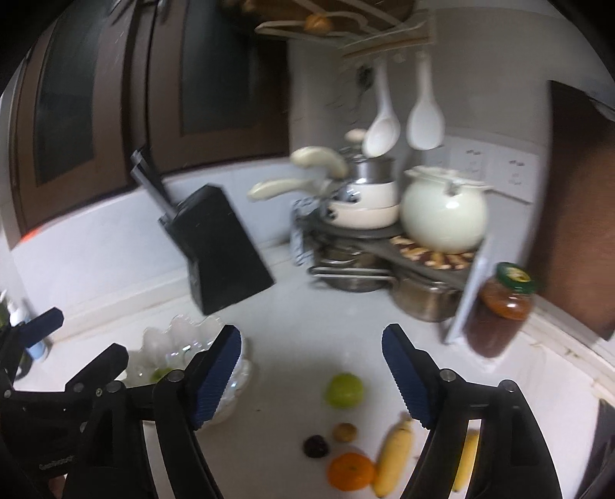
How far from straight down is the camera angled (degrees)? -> 65
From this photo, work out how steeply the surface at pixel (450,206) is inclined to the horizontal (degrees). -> 80
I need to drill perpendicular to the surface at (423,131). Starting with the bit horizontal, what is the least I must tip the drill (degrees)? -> 2
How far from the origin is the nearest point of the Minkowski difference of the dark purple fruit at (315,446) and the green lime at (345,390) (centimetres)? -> 5
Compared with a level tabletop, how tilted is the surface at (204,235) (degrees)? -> 90
